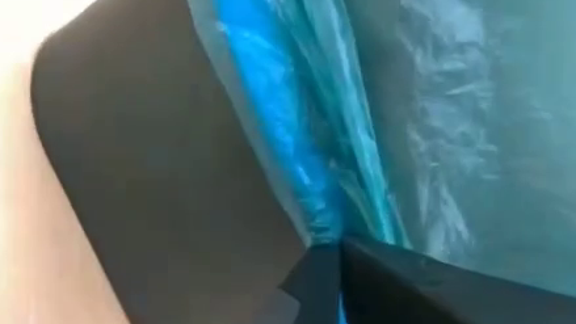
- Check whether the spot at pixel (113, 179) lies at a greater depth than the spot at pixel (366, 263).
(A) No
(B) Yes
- B
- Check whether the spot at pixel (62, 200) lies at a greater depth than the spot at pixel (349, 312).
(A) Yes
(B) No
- A
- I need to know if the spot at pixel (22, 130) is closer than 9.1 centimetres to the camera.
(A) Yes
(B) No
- B
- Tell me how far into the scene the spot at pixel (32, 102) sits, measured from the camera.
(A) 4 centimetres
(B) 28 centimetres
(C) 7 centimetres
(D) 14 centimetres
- D
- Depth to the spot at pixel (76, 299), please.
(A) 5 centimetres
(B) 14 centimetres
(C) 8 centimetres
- B
